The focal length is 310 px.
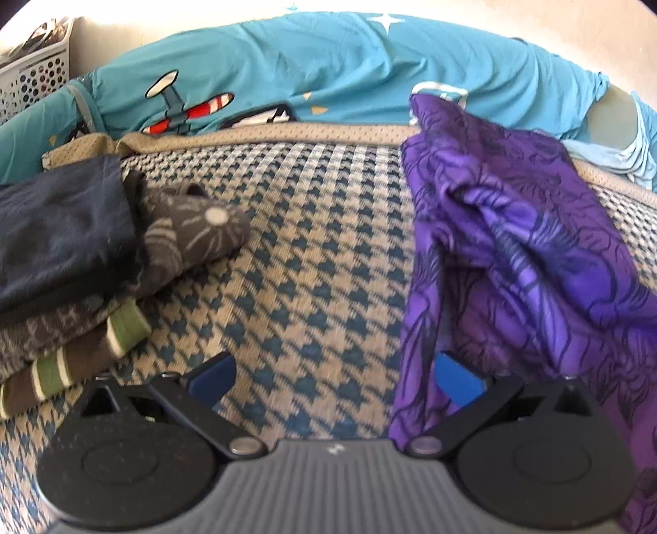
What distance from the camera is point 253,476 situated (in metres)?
0.049

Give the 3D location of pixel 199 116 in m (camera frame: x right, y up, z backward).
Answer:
(-0.195, 0.239, -0.362)

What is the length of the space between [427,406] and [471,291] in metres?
0.090

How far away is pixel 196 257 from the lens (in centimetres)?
19.4

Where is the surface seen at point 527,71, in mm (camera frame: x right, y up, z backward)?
(260, 287, -279)

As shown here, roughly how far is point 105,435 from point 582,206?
12.66 inches

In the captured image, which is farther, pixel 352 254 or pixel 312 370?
pixel 352 254

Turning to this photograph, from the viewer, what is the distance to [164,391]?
77 millimetres

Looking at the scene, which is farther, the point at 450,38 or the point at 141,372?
the point at 450,38

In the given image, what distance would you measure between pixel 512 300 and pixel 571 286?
0.146 ft

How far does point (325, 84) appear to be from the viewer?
0.332 metres

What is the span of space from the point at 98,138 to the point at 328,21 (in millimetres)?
385

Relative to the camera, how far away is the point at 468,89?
1.008ft

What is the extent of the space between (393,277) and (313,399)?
0.334 ft

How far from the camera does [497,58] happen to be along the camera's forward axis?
279mm

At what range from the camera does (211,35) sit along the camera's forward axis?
0.300 meters

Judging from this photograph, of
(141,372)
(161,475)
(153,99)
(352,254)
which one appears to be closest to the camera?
(161,475)

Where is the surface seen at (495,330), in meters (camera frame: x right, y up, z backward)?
(0.101, -0.030, -0.174)

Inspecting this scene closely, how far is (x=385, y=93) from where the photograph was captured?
0.330 m

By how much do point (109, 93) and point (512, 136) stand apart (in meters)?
0.601

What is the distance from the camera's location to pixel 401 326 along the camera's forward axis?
0.616 ft

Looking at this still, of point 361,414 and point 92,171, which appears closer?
point 361,414

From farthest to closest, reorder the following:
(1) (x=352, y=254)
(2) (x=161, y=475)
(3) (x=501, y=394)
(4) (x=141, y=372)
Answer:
(1) (x=352, y=254), (4) (x=141, y=372), (3) (x=501, y=394), (2) (x=161, y=475)
